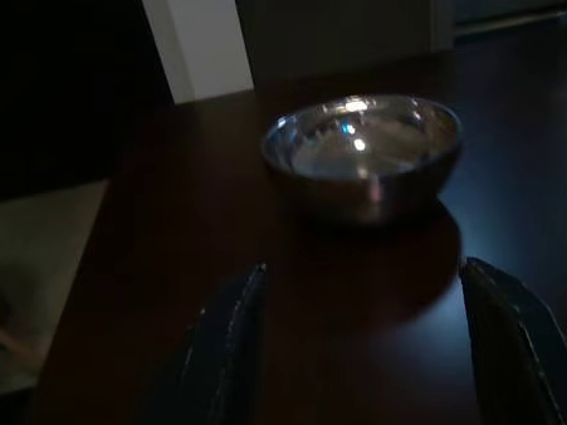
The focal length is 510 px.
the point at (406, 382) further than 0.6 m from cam nope
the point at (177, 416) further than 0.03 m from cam yep
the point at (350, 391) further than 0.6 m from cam nope
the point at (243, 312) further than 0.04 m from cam yep
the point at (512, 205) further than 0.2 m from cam yep
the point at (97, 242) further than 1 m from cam nope
